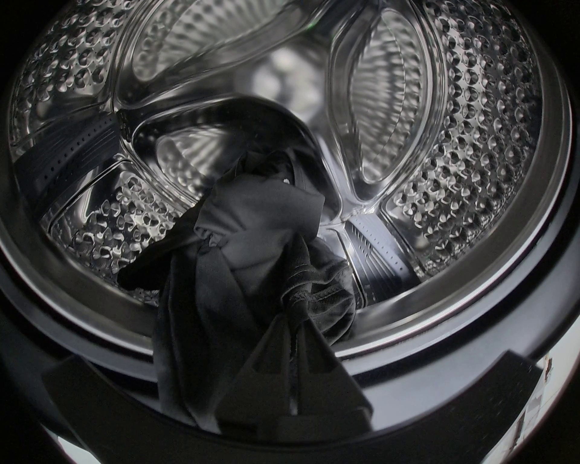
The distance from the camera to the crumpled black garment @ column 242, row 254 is 5 in.
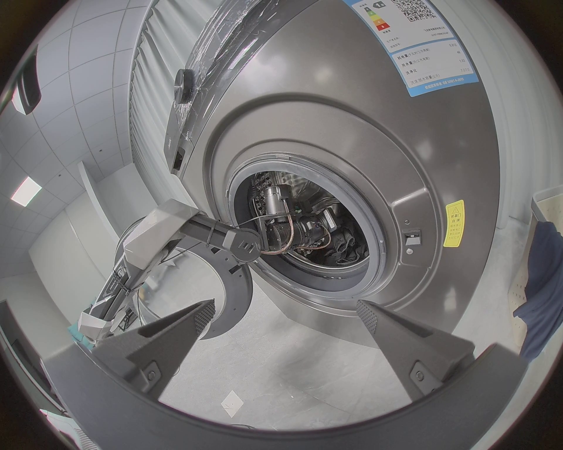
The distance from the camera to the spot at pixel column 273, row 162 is 7 in.
